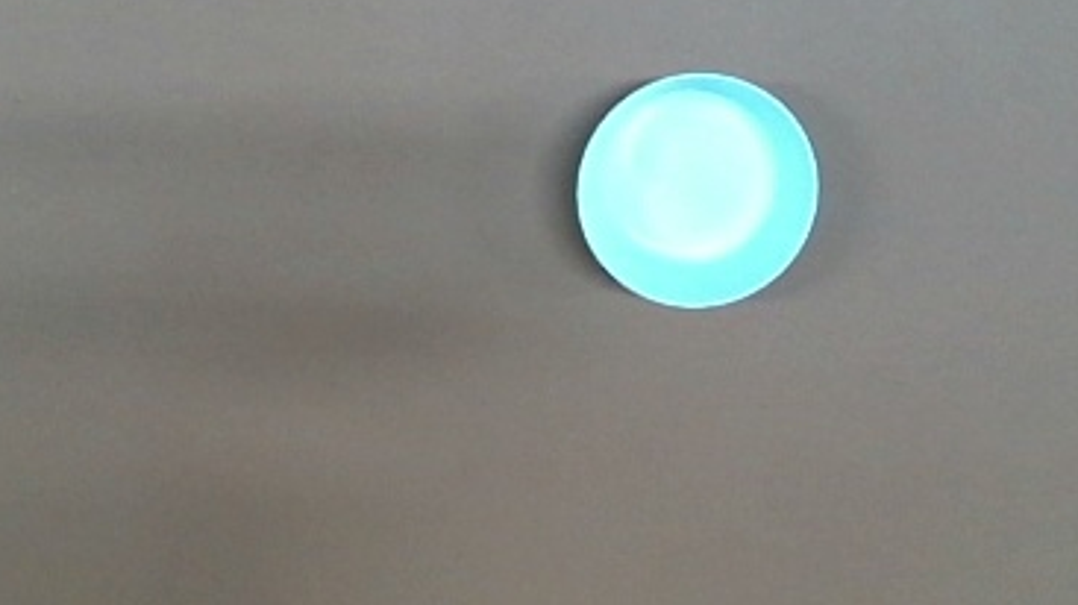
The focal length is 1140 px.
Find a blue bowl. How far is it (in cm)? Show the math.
Pixel: (697, 183)
Opposite edges: (577, 190), (818, 190)
Apparent size = 818 - 577 = 241 px
Physical size ~ 12.2 cm
Distance from the camera = focal length * physical size / apparent size = 1140 * 12.2 / 241 = 57.7 cm
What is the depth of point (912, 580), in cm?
66.3
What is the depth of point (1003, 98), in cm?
59.2
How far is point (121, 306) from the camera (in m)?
0.657
